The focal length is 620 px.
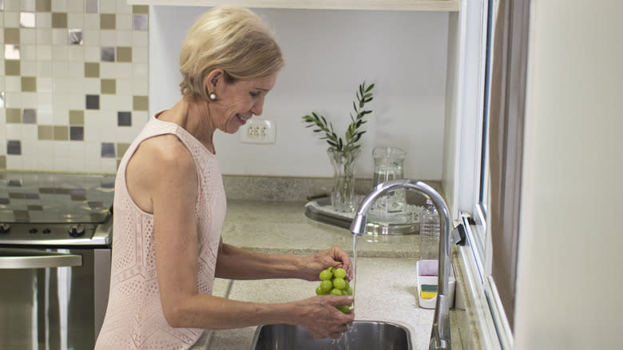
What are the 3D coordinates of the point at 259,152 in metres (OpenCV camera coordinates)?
(-0.21, -0.09, 2.54)

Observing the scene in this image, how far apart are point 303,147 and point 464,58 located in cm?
95

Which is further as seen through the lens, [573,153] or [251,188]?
[251,188]

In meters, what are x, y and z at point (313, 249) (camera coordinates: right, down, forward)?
(0.01, 0.23, 1.87)

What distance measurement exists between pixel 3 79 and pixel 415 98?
67.1 inches

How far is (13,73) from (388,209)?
5.42ft

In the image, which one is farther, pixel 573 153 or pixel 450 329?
pixel 450 329

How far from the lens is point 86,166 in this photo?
261 cm

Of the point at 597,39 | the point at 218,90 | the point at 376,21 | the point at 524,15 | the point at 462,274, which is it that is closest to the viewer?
the point at 597,39

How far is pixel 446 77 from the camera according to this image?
2.44 m

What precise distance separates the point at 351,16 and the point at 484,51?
0.95m

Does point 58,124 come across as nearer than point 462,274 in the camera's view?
No

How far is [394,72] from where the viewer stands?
2461 mm

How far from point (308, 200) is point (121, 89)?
90 centimetres

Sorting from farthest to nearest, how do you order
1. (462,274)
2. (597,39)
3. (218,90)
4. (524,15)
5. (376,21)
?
(376,21)
(462,274)
(218,90)
(524,15)
(597,39)

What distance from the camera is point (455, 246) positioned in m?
1.60

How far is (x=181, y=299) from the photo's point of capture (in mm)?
1035

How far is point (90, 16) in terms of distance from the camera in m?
2.52

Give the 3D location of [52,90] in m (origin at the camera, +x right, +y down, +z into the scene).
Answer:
(-1.07, -0.35, 2.56)

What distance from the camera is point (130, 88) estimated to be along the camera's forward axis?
8.36 ft

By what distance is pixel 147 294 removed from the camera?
1150 millimetres

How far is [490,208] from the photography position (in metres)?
1.06

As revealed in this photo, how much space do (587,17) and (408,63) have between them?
205cm
